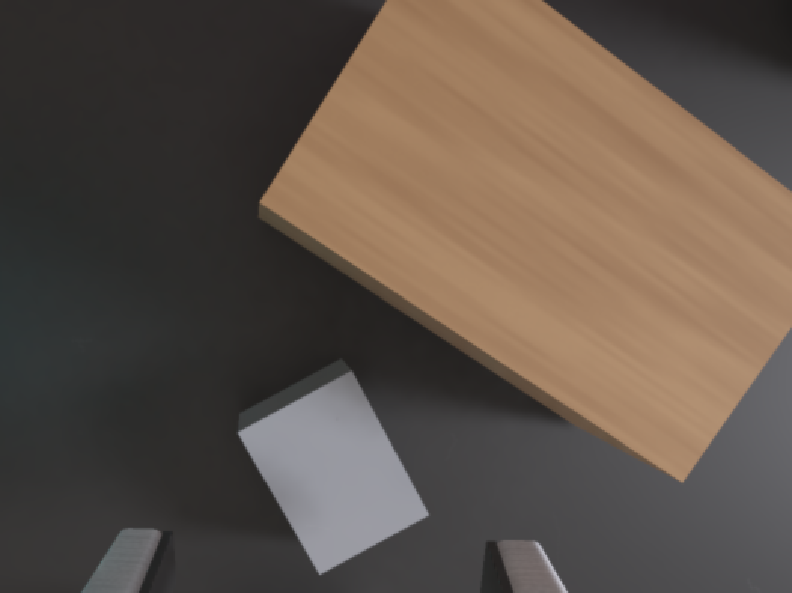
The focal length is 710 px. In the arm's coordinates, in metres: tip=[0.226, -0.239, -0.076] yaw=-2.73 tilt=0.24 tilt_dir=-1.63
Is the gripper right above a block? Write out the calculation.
Block: at (330, 465)
Spot straight below the gripper: (318, 522)
Error right in the image ≈ 0.002 m
Error up in the image ≈ 0.013 m
Image right, in the arm's axes = (cos(yaw), sin(yaw)) = (cos(-2.73), sin(-2.73)) = (-0.916, -0.400)
Image up, in the arm's axes = (-sin(yaw), cos(yaw)) = (0.400, -0.916)
Move = error right * image right + error up * image up = 0.002 * (-0.916, -0.400) + 0.013 * (0.400, -0.916) = (0.003, -0.013) m
New position = tip + move = (0.226, -0.239) + (0.003, -0.013) = (0.229, -0.252) m
Length of the move = sqrt(0.003^2 + (-0.013)^2) = 0.013 m
Lined up (within 0.02 m)? 0.013 < 0.02, so yes
